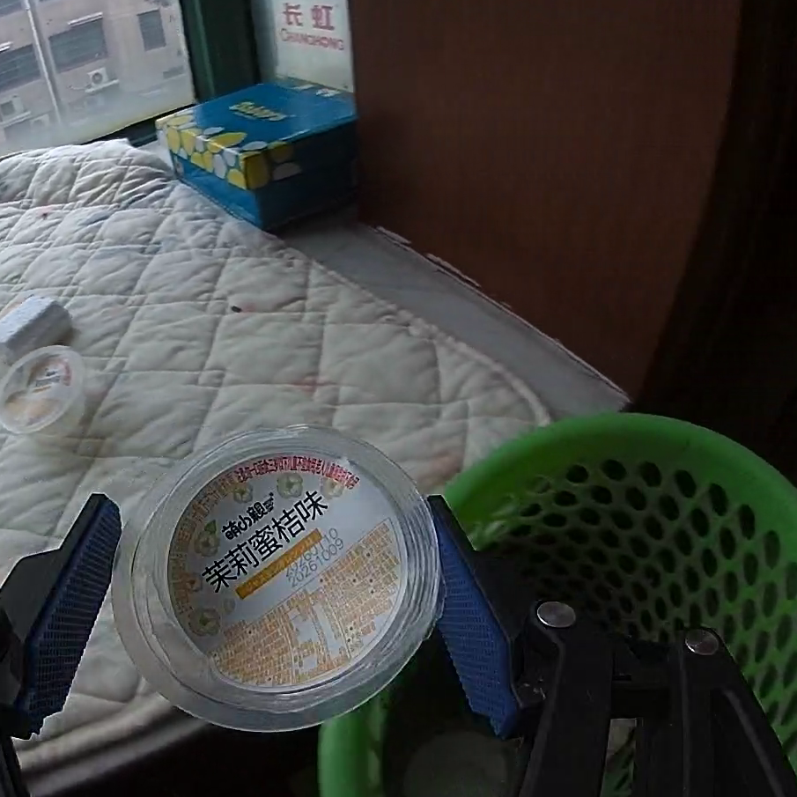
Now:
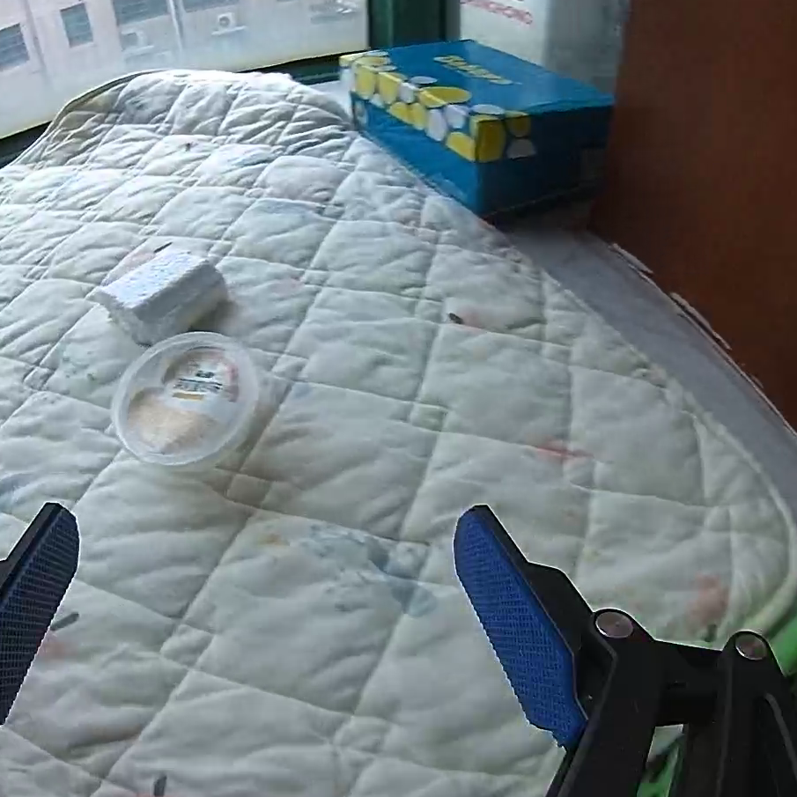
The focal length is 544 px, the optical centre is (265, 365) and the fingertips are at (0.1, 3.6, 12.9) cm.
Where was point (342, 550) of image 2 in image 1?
[150, 471]
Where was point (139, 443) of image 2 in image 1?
[12, 424]
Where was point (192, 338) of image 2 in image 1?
[42, 351]
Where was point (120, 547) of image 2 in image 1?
[10, 498]
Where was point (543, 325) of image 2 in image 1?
[305, 300]
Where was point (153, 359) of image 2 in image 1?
[18, 371]
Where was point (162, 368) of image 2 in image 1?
[25, 377]
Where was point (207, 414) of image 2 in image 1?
[52, 397]
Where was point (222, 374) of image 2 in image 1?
[60, 370]
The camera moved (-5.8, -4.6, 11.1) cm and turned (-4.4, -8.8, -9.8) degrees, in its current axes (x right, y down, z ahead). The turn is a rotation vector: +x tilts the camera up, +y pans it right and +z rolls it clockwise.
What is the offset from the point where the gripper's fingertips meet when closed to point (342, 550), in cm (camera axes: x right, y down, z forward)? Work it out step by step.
In image 1: (150, 471)
Lens distortion: small
With the camera's turn undone = (150, 471) rotated by (4.4, 8.8, 9.8) degrees = (223, 413)
Disparity in y = 413 − 550 = -137 px
Pixels from centre = 413 − 365 = 48 px
Depth = (focal length × move down − pixels from centre × move ahead) / disparity = (544 × (-4.6) − 48 × 11.1) / (-137) = (-2502.4 − 532.8) / (-137) = -3035.2 / (-137) = 22.2 cm
Right of the camera ≈ 3.3 cm
Down from the camera ≈ 7.9 cm
Offset = (right, down, depth) − fingertips = (3.3, 7.9, 22.2) − (0.1, 3.6, 12.9) = (3.2, 4.3, 9.3) cm
Between the fingers? no
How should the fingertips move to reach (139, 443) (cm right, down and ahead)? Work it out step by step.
In image 1: (12, 424)
Lens distortion: noticeable, but triangulation still works here
With the camera's turn undone = (12, 424) rotated by (4.4, 8.8, 9.8) degrees = (105, 346)
Disparity in y = 346 − 443 = -97 px
Pixels from centre = 346 − 365 = -19 px
Depth = (focal length × move down − pixels from centre × move ahead) / disparity = (544 × (-4.6) − (-19) × 11.1) / (-97) = (-2502.4 − (-210.9)) / (-97) = -2291.5 / (-97) = 23.6 cm
Right of the camera ≈ -5.6 cm
Down from the camera ≈ 3.5 cm
Offset = (right, down, depth) − fingertips = (-5.6, 3.5, 23.6) − (0.1, 3.6, 12.9) = (-5.7, -0.1, 10.7) cm
Between the fingers? no
